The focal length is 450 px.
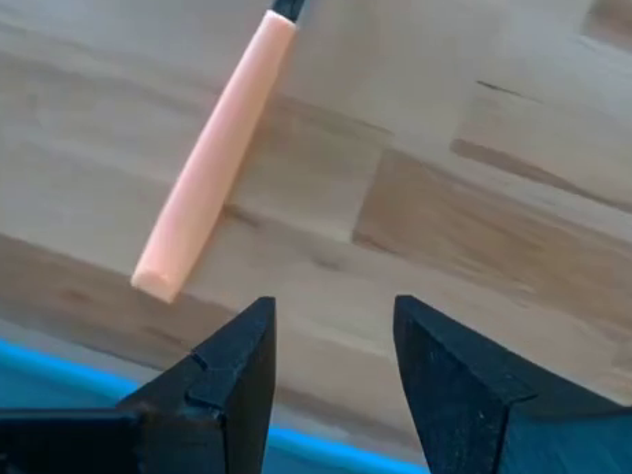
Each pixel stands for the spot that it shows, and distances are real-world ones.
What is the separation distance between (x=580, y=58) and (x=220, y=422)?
0.154 meters

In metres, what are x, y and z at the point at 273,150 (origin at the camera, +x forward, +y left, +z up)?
(0.161, 0.016, 0.031)

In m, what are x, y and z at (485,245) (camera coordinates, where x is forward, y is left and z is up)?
(0.170, -0.064, -0.003)

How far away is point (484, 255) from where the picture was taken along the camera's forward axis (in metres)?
0.171

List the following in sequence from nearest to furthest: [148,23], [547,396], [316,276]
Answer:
[547,396] → [148,23] → [316,276]

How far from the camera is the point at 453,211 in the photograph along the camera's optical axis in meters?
0.165

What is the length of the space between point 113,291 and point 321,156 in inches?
4.17

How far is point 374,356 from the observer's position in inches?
7.51

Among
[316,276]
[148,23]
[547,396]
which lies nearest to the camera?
[547,396]

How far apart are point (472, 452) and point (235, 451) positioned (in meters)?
0.037

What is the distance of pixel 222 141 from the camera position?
6.25 inches

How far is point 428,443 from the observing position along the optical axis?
0.288ft

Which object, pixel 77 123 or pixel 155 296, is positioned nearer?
pixel 77 123

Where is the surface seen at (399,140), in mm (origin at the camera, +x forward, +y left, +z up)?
(157, -29, 34)

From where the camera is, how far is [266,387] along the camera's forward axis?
0.086m

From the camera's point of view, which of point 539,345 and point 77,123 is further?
point 539,345

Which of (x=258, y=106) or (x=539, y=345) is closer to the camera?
(x=258, y=106)

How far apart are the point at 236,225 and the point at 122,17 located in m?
0.082

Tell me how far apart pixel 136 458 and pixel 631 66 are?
0.174 m

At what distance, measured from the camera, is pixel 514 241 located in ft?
0.552

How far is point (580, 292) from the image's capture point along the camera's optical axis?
17.4 cm

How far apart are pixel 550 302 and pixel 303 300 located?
0.097m

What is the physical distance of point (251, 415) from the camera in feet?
0.238
